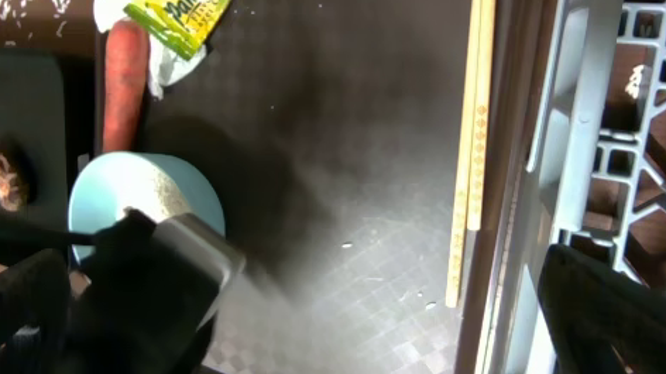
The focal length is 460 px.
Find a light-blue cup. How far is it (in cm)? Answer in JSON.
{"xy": [91, 208], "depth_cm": 31.4}
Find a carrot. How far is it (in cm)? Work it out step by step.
Location: (129, 37)
Edge pixels: (106, 86), (144, 88)
Apparent size = sqrt((144 - 106)**2 + (88 - 86)**2) = 38 px
Physical size ~ 2.7 cm
Distance = focal length * physical size / apparent size = 460 * 2.7 / 38 = 32.7 cm
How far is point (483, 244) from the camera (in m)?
0.26
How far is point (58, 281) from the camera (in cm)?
8.6
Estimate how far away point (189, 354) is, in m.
0.22
